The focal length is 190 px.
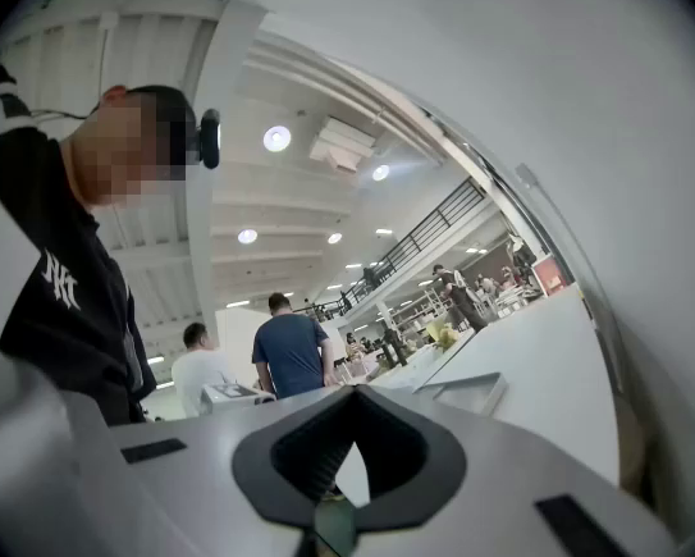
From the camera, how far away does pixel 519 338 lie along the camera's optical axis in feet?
1.809

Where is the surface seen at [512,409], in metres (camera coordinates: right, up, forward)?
(0.307, -0.239, 0.244)

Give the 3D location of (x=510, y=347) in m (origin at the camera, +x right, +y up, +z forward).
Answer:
(0.573, -0.237, 0.532)

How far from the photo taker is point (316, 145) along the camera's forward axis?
3.394 meters

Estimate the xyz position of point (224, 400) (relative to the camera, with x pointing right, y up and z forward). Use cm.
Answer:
(-14.0, -13.5, 17.4)

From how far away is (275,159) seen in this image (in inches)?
136.25

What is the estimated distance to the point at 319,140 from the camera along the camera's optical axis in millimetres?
3309

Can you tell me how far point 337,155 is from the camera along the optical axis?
3.654 m

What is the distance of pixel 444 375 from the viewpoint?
654mm

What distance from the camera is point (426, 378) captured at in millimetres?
712

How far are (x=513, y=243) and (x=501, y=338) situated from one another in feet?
11.838

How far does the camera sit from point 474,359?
0.648 m

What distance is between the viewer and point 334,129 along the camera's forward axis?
10.549ft
